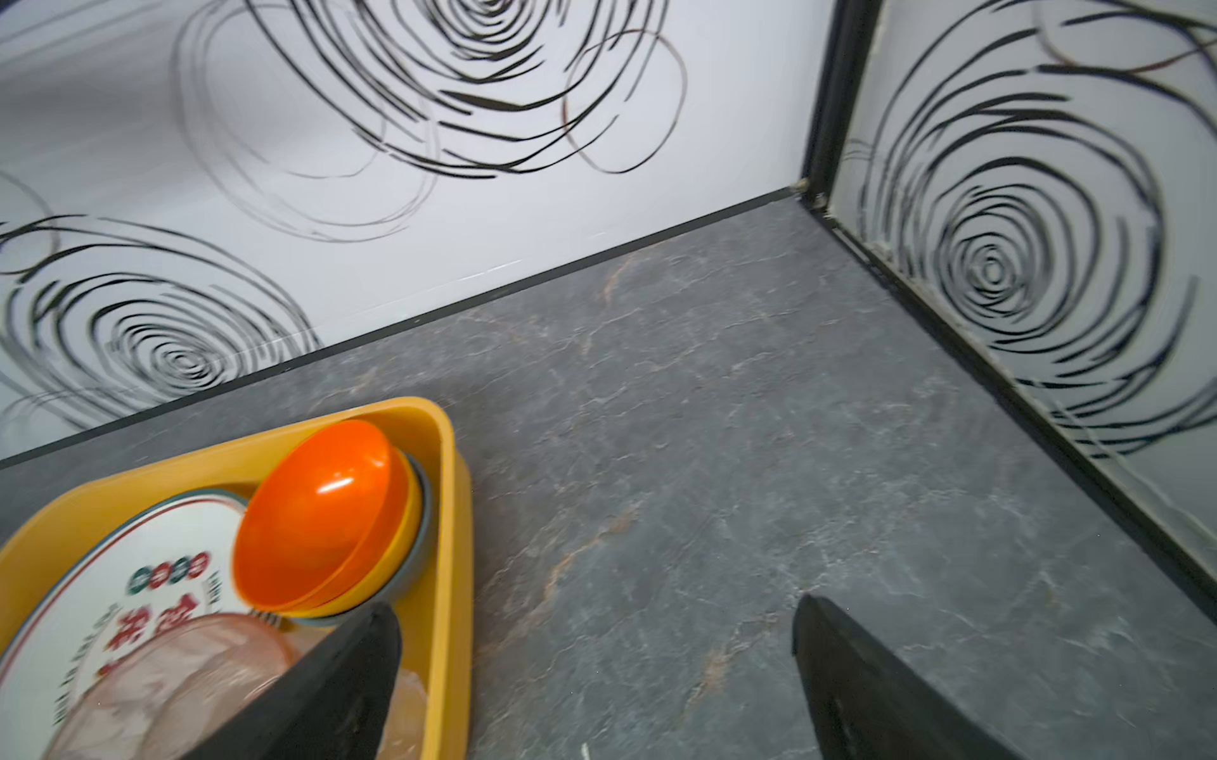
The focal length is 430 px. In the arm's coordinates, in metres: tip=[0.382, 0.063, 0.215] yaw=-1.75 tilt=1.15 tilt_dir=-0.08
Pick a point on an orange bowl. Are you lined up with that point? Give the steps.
Orange bowl: at (323, 513)
Spot straight below the gripper: (665, 690)
Gap right in the picture ≈ -0.215 m
Gap up in the picture ≈ 0.093 m
Picture right, in the arm's axes = (cos(yaw), sin(yaw)) = (cos(-1.75), sin(-1.75)) = (-0.178, -0.984)
Picture up, in the arm's axes = (-sin(yaw), cos(yaw)) = (0.984, -0.178)
Move = gap right · picture right + gap up · picture up = -0.215 · (-0.178, -0.984) + 0.093 · (0.984, -0.178) = (0.130, 0.195) m
Target = tip + move = (0.382, 0.063) + (0.130, 0.195) = (0.512, 0.258) m
Length of the move = √(0.130² + 0.195²) = 0.234 m
Lined up (within 0.02 m)? 0.234 ≥ 0.02, so no
